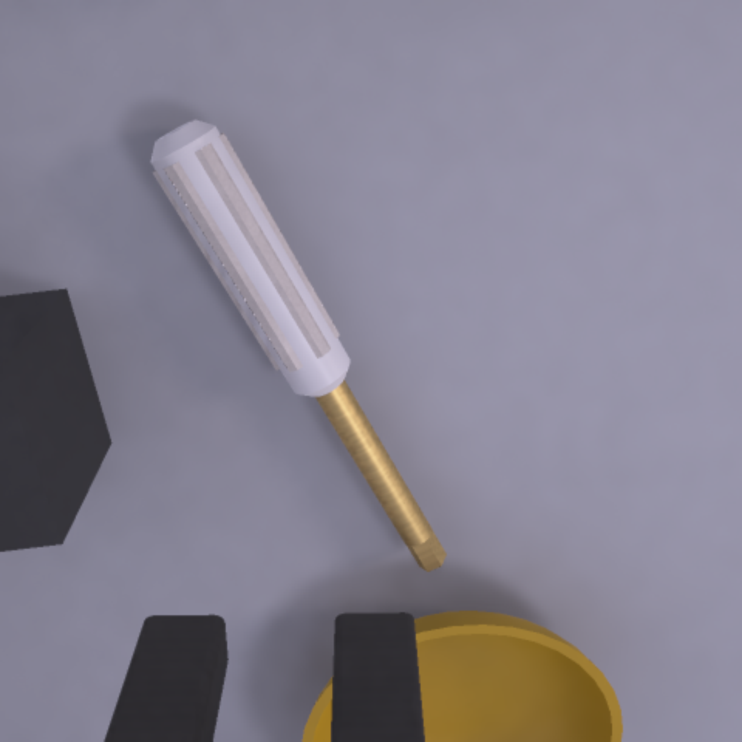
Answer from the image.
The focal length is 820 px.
Question: Quick one: in the hand's frame, is the screwdriver up or down from the tool line, and how far in millimeters? A rough figure will do.
Answer: 15 up

Question: Measured only along the gripper's pointing direction, how far away from the fingertips is the bowl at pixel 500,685 in millimeters? A rough figure will do.
Answer: 99

Question: Tell the distance of the fingers tips to pixel 558,515. Give it in millimeters. A rough figure will do.
Answer: 134

Question: If I want the fingers aimed exactly at the bowl, how do I shift them without going forward in millimeters? A rough figure will do.
Answer: 51 right; 114 down

Question: What's the camera depth reading for pixel 481,178 in millimeters? A rough figure will do.
Answer: 187

